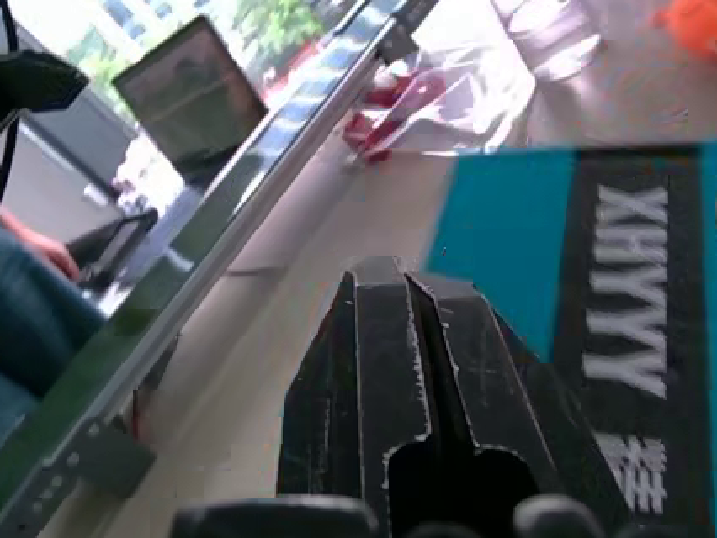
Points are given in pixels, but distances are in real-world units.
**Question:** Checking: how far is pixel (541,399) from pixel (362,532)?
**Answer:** The distance is about 2.7 cm.

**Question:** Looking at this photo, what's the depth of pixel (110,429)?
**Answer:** Maybe 45.6 cm.

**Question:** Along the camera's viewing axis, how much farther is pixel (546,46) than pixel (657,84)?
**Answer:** About 7.8 cm further away.

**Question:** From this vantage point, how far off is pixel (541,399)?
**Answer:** Maybe 6.7 cm.

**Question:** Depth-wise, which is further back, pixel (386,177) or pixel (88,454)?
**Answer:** The more distant is pixel (386,177).

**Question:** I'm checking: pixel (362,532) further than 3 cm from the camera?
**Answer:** Yes

